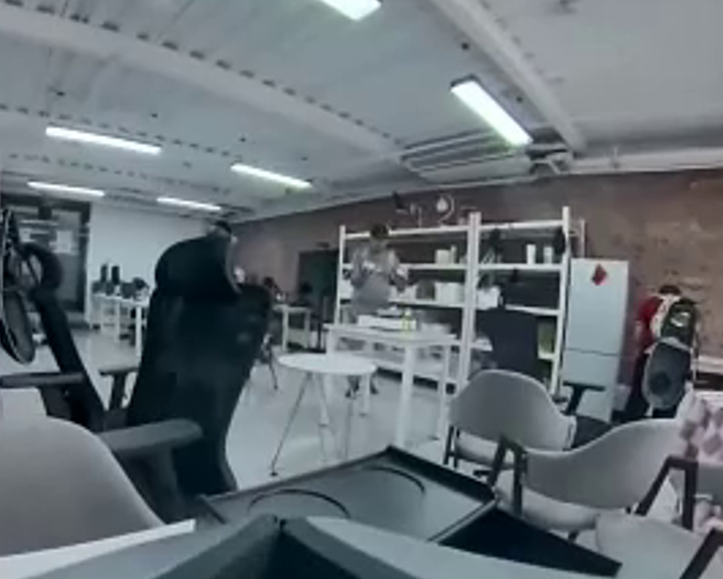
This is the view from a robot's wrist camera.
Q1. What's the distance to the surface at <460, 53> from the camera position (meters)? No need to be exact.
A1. 2.89 meters.

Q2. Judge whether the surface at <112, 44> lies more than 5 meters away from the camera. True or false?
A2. False.

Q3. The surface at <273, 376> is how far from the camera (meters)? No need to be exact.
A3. 4.02 meters.

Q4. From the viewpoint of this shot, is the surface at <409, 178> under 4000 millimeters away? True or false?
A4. False.

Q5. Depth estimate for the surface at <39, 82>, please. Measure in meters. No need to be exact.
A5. 2.72 meters.

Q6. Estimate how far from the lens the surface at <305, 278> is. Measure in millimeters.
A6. 5158 millimeters.

